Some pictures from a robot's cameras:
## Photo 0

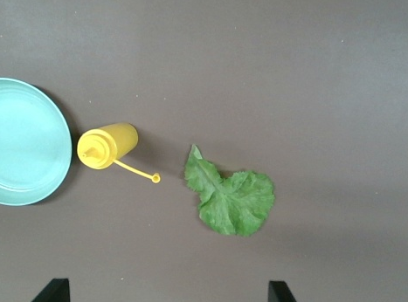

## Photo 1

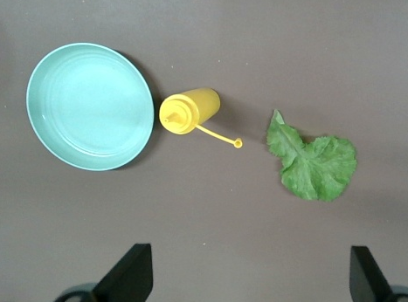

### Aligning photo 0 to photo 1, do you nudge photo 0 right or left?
right

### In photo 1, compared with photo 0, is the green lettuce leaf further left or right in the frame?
right

